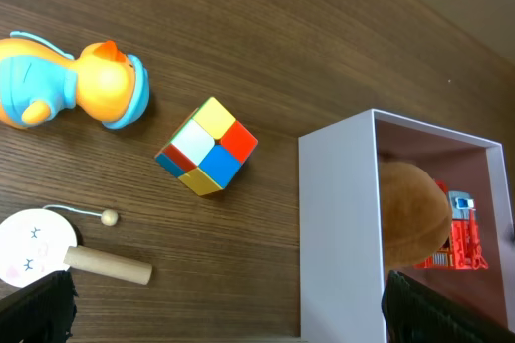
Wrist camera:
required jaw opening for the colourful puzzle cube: 51 mm
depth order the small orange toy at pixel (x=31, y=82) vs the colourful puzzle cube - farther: the colourful puzzle cube
